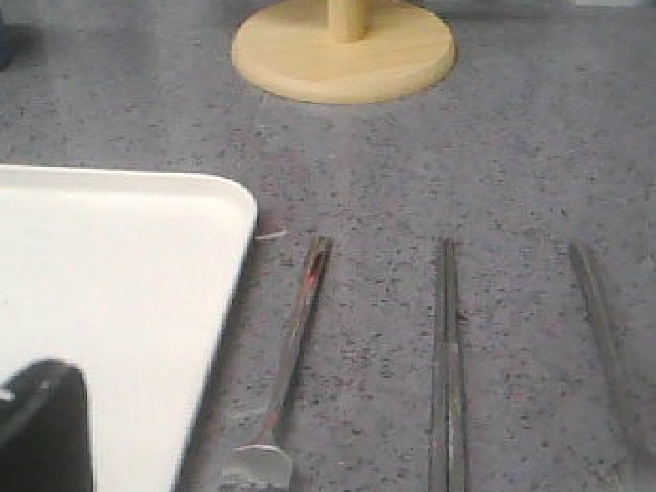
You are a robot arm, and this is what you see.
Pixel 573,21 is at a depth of 65.4 cm.
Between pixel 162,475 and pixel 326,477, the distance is 5.7 cm.
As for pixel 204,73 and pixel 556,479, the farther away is pixel 204,73.
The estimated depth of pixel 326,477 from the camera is 34.7 cm.
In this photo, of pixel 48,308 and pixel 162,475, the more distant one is pixel 48,308.
